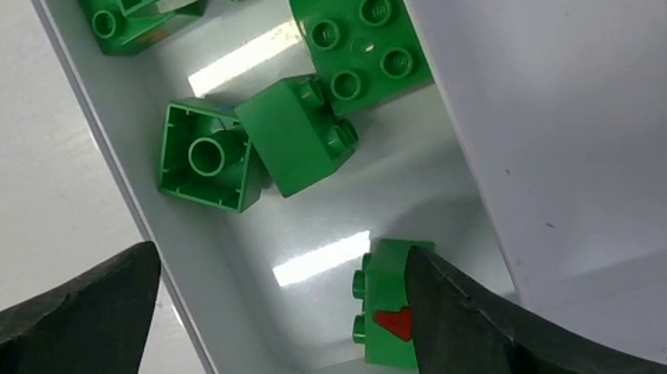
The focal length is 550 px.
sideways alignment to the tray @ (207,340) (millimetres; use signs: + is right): -26
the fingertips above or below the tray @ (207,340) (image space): above
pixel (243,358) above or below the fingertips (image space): below
